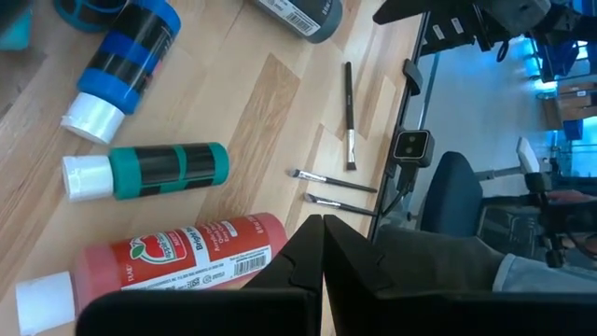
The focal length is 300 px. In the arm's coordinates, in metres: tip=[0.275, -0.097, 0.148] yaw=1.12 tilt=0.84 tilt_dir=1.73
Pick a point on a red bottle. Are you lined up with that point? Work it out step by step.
Red bottle: at (178, 257)
Spot straight below the gripper: (171, 210)
Gap right in the picture ≈ -0.010 m (as if seen from straight overhead; perspective puts the point's pixel right of the landing spot)
Gap up in the picture ≈ -0.027 m
Picture right, in the arm's axes = (cos(yaw), sin(yaw)) = (cos(1.12), sin(1.12)) = (0.436, 0.900)
Picture up, in the arm's axes = (-sin(yaw), cos(yaw)) = (-0.900, 0.436)
Move = gap right * picture right + gap up * picture up = -0.010 * (0.436, 0.900) + (-0.027) * (-0.900, 0.436) = (0.020, -0.021) m
Goal = tip + move = (0.275, -0.097) + (0.020, -0.021) = (0.295, -0.118) m
Length of the move = sqrt(0.020^2 + (-0.021)^2) = 0.029 m
Lined up (within 0.02 m)? 0.029 >= 0.02, so no
